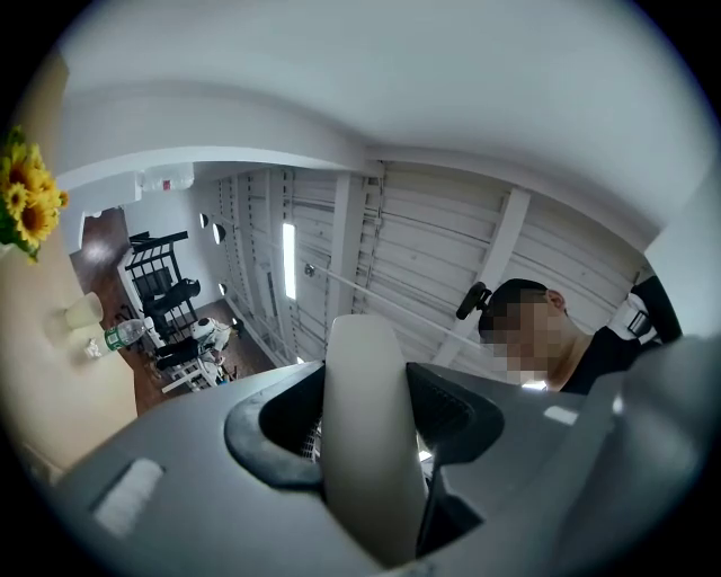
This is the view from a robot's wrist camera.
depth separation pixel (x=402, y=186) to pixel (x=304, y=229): 1.10 m
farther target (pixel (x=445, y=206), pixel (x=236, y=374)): Pixel (x=236, y=374)
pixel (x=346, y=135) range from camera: 1.08 m
